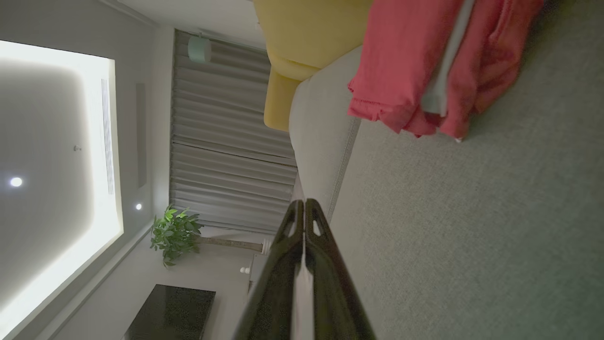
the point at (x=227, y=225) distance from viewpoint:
13.7 ft.
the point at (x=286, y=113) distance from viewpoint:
9.1 ft.
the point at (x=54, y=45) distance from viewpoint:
5.8 ft.
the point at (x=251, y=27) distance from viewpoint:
7.0 ft.
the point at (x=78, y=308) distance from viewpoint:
7.6 ft.
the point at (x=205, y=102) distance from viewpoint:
11.3 ft.
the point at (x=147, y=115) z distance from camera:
11.0 ft.
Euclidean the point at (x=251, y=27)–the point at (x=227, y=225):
10.2 ft.
